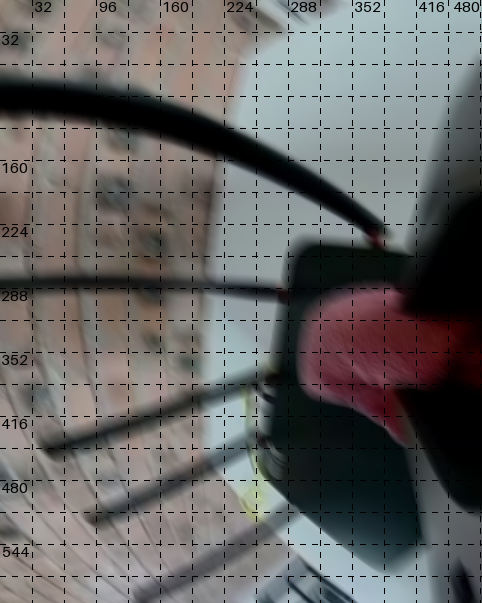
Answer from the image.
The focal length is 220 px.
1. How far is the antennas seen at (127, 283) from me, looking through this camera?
about 12.6 cm
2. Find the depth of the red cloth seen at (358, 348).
about 8.4 cm
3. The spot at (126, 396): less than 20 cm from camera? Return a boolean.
false
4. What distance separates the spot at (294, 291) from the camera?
about 17.1 cm
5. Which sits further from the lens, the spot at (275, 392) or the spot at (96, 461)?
the spot at (96, 461)
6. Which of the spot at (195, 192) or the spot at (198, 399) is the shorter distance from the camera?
the spot at (198, 399)
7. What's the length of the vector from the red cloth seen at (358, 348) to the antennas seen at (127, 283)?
about 12.5 cm
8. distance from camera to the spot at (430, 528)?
about 2.8 cm
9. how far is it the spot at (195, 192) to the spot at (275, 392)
about 30.7 cm
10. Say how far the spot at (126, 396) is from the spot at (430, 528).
about 39.5 cm
